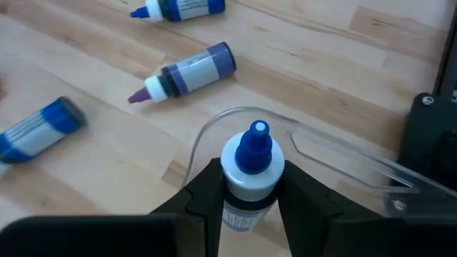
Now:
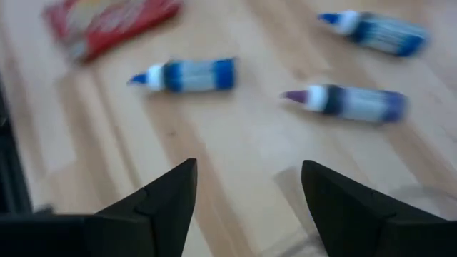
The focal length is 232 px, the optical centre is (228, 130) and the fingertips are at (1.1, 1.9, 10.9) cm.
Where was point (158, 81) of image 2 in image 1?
out of view
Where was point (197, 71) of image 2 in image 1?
[26, 129]
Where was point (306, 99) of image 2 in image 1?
[150, 94]
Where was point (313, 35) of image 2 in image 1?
[139, 34]
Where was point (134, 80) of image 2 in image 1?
out of view
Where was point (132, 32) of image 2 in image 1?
out of view
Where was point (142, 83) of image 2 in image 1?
out of view
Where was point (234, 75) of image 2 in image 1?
[74, 112]
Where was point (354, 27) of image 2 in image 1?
[162, 8]
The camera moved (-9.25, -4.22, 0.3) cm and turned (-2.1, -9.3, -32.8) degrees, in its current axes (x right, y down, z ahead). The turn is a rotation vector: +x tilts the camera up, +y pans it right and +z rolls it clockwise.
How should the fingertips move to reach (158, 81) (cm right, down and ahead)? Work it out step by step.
In image 1: out of view, so can't triangulate
Depth by eye ≈ 25.1 cm
Right of the camera = (x − centre x) × depth ÷ focal length = (158 − 228) × 25.1 ÷ 232 = -7.6 cm
Down from the camera = (y − centre y) × depth ÷ focal length = (81 − 130) × 25.1 ÷ 232 = -5.3 cm
Offset = (right, down, depth) − fingertips = (-7.6, -5.3, 25.1) − (1.1, 1.9, 10.9) = (-8.7, -7.2, 14.2) cm
Would closing now pinch that exact spot? no
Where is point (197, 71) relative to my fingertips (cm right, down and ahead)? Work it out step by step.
In image 1: (26, 129)
Lens distortion: small
Without the rotation = (26, 129) rotated by (2.1, 9.3, 32.8) degrees = (112, 33)
Parallax in x = 112 − 197 = -85 px
Pixels from centre = 112 − 228 = -116 px
Depth = (focal length × move right − pixels from centre × move ahead) ÷ parallax = (232 × (-9.25) − (-116) × 0.3) ÷ (-85) = (-2146 − (-34.8)) ÷ (-85) = -2111.2 ÷ (-85) = 24.8 cm
Right of the camera = (x − centre x) × depth ÷ focal length = (197 − 228) × 24.8 ÷ 232 = -3.3 cm
Down from the camera = (y − centre y) × depth ÷ focal length = (71 − 130) × 24.8 ÷ 232 = -6.3 cm
Offset = (right, down, depth) − fingertips = (-3.3, -6.3, 24.8) − (1.1, 1.9, 10.9) = (-4.4, -8.2, 13.9) cm
Would closing now pinch that exact spot? no
